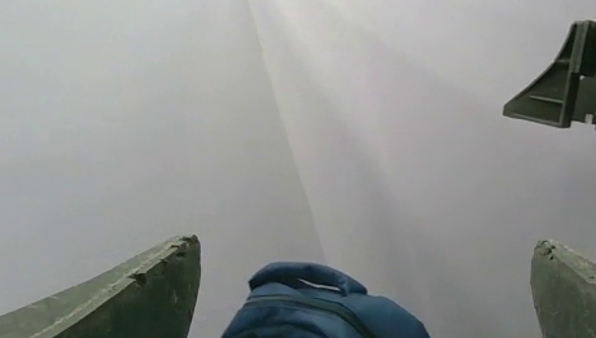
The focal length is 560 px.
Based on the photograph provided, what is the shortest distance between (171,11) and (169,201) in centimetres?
34.6

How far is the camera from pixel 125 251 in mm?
914

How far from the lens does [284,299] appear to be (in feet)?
1.95

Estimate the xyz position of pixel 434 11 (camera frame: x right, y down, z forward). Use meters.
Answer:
(0.224, -0.258, 0.898)

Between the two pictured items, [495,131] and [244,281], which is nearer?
[495,131]

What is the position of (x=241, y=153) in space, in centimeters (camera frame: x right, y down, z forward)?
(-10.4, -2.9, 111.1)

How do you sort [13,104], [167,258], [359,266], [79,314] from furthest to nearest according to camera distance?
1. [359,266]
2. [13,104]
3. [167,258]
4. [79,314]

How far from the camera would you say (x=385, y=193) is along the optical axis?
1.07m

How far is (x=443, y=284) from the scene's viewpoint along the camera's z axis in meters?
1.04

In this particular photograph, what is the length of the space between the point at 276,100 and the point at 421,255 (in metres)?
0.44

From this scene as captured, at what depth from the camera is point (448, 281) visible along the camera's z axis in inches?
40.77

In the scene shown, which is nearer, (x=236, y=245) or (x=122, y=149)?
(x=122, y=149)

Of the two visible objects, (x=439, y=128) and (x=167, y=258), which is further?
(x=439, y=128)

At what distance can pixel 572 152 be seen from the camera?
82.0cm

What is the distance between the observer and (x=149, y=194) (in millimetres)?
959

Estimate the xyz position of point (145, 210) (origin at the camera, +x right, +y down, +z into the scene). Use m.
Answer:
(-0.243, 0.068, 0.949)

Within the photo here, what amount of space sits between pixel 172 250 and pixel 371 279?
1.06m

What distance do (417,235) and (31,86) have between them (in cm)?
68.2

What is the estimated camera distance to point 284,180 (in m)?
1.18

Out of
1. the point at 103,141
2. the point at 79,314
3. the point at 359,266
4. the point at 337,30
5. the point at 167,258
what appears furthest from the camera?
the point at 359,266

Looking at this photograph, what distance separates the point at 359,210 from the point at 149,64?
1.558 feet

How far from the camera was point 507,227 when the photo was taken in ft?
3.04

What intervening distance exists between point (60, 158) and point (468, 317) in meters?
0.75
